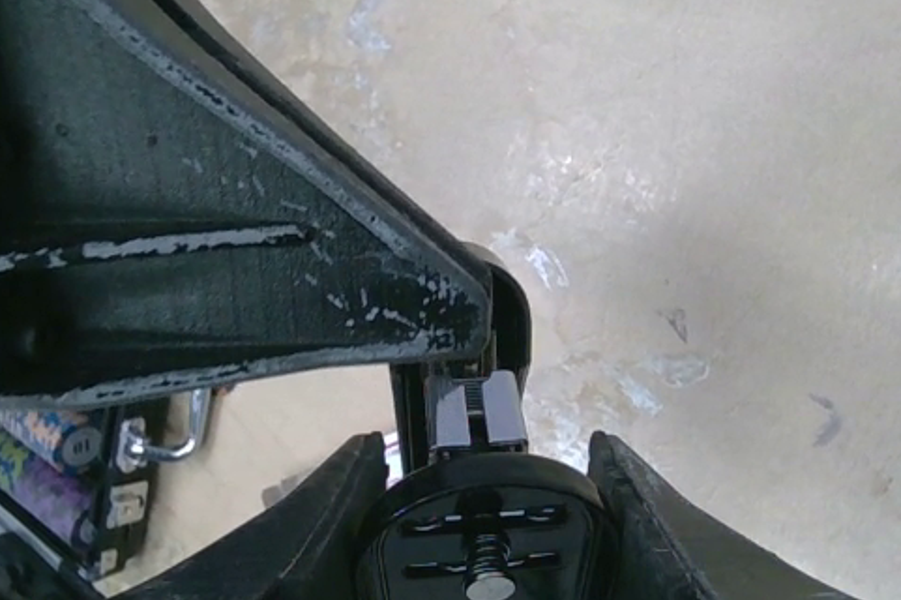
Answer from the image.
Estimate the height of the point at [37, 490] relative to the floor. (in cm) 4.0 cm
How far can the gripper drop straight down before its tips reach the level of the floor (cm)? 20.9 cm
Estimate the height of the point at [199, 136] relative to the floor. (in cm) 24.9 cm
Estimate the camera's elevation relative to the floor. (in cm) 33.3 cm
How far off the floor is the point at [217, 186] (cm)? 24.5 cm
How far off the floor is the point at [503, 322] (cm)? 20.3 cm
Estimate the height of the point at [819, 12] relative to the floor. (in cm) 0.0 cm
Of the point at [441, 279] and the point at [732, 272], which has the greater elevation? the point at [441, 279]
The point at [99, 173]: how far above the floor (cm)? 25.7 cm
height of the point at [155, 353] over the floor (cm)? 24.7 cm
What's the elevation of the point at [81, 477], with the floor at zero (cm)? 2.8 cm
